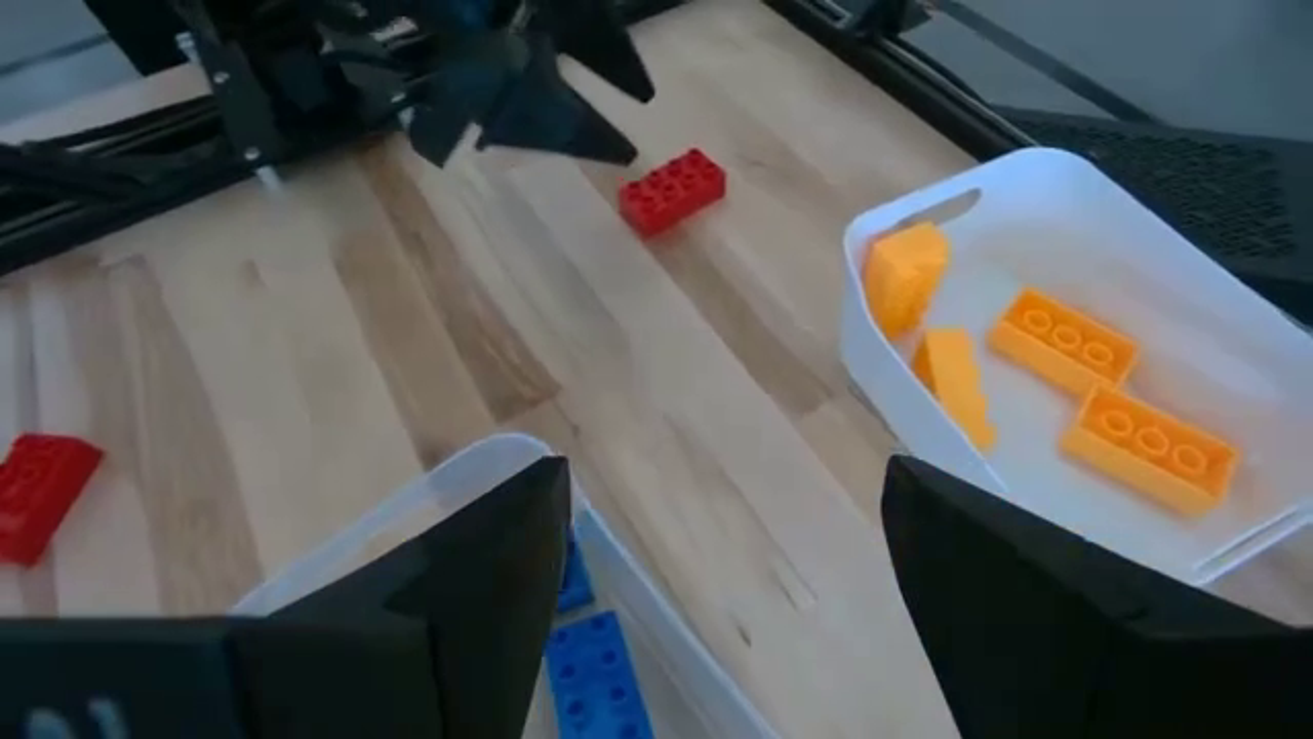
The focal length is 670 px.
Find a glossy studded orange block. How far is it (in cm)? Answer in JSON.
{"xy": [905, 265], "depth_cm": 31.4}
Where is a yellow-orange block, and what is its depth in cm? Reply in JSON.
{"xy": [1129, 440], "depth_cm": 30.4}
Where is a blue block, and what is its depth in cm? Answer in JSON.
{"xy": [589, 670], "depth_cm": 25.7}
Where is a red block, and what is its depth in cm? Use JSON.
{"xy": [682, 185], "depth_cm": 42.1}
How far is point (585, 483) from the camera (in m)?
0.335
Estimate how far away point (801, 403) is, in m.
0.352
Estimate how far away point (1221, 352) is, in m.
0.298
